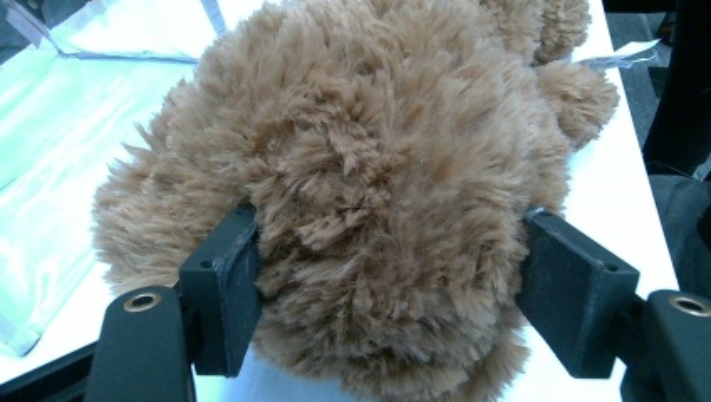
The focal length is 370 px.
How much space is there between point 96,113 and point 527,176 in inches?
13.01

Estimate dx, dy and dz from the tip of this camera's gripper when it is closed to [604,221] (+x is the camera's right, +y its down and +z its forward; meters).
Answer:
(0.121, 0.003, 0.077)

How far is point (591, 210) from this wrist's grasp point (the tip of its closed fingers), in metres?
0.14

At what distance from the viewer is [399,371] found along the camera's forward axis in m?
0.08

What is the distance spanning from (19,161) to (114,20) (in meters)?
0.20

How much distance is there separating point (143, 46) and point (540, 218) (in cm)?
38.4

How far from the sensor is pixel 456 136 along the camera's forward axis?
71mm

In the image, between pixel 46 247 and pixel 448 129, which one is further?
pixel 46 247

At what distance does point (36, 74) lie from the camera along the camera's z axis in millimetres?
335

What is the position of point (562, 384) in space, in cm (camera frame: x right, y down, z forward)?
(8.5, 7.6, 14.9)

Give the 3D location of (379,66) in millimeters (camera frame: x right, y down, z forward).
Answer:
(5, -27, 71)

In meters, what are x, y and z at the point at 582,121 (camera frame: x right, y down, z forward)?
(0.107, -0.038, 0.171)

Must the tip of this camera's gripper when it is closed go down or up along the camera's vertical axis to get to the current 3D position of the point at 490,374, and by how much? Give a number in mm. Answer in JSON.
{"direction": "down", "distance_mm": 36}

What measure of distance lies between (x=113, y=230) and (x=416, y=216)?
2.96 inches

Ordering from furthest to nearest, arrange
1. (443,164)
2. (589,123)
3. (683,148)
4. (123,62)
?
(683,148) > (123,62) > (589,123) > (443,164)

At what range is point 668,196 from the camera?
317mm

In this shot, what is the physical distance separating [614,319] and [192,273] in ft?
0.26

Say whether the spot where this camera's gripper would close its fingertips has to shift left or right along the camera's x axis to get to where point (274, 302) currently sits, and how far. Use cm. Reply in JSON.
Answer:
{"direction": "left", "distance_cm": 2.7}

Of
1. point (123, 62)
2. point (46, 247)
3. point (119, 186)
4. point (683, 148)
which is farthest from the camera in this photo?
point (683, 148)

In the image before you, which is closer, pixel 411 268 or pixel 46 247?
pixel 411 268

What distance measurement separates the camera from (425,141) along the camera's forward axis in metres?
0.07

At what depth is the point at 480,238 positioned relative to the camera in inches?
2.80

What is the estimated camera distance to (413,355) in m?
0.08

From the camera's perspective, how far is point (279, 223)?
0.241 feet

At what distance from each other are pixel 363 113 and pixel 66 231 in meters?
0.24

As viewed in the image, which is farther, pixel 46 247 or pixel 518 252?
pixel 46 247

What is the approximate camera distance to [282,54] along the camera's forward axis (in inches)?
2.97
